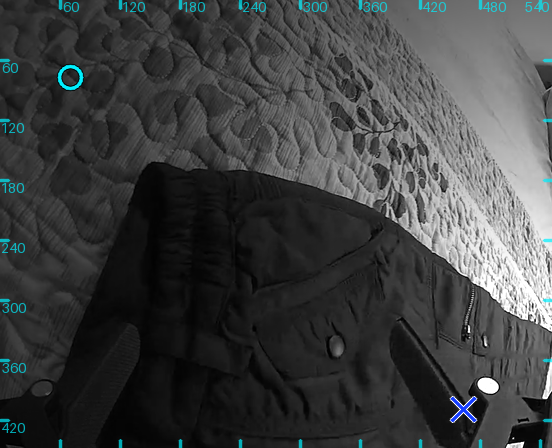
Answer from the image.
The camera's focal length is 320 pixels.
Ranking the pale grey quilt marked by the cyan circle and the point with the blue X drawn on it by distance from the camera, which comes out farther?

pale grey quilt marked by the cyan circle

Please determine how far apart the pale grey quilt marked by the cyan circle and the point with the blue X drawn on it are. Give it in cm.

22.4

